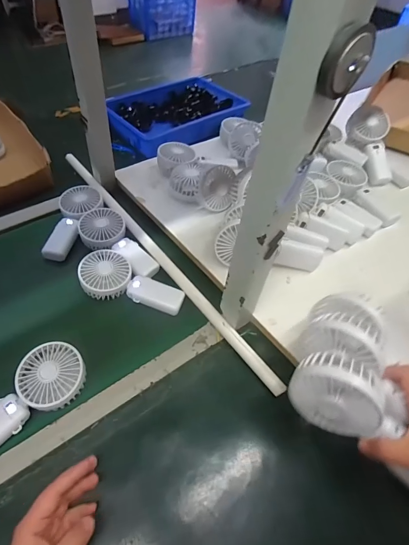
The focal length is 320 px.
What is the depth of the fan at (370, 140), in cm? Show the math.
Endpoints: (369, 104), (372, 186)
True span: about 19.1 cm
Apparent span = sqrt((372 - 369)^2 + (186 - 104)^2) = 82 px
Distance from the camera = focal length * true span / apparent span = 320 * 19.1 / 82 = 74.5 cm
